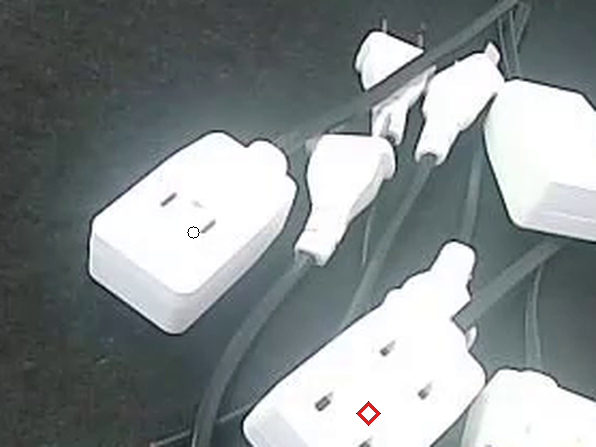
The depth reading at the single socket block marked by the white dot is 22.4 centimeters.
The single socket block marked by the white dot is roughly 3.3 centimeters across.
